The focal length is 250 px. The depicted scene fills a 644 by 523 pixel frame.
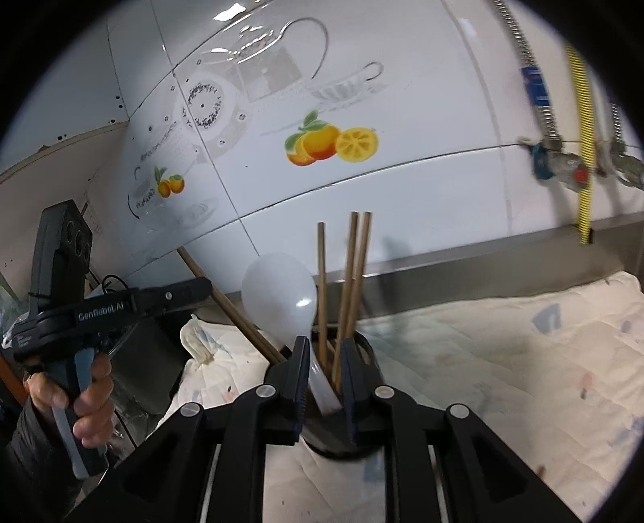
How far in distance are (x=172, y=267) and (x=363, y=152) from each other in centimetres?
38.5

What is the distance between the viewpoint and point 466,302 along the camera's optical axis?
0.863ft

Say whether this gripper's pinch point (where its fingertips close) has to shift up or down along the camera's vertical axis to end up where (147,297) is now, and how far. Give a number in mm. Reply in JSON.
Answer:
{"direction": "up", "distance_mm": 23}

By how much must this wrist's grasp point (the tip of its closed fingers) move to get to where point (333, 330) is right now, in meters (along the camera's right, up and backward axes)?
(0.009, -0.015, -0.108)

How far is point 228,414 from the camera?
7.0 cm

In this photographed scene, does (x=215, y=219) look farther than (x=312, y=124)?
Yes

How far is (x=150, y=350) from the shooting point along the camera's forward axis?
36.6cm

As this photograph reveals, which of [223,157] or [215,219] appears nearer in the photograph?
[223,157]

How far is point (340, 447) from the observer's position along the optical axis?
0.620ft

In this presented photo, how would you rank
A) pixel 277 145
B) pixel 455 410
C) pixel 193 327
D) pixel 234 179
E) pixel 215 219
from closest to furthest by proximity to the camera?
pixel 455 410 → pixel 277 145 → pixel 234 179 → pixel 215 219 → pixel 193 327

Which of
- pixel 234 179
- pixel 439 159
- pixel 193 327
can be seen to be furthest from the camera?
pixel 193 327

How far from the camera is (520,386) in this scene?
18.3cm

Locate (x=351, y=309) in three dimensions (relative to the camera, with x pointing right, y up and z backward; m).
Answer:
(0.025, -0.028, -0.216)

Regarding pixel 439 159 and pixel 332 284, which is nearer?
pixel 439 159

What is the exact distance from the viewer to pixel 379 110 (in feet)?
0.65

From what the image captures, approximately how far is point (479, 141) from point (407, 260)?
16.3cm

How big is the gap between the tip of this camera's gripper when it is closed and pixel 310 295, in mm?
107

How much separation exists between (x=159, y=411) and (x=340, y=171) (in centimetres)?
50.2

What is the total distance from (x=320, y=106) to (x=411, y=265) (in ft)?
0.66

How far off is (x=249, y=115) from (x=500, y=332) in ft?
1.26

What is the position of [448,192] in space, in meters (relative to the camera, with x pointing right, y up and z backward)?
(0.134, 0.091, -0.229)

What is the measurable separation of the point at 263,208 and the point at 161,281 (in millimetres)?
315

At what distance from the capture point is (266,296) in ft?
0.76

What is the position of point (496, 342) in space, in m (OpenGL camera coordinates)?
(0.207, -0.077, -0.234)

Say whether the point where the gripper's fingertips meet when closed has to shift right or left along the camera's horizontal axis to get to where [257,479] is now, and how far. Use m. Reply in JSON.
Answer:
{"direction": "left", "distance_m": 0.018}

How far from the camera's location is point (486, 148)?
188 mm

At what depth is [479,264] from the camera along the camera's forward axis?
238 mm
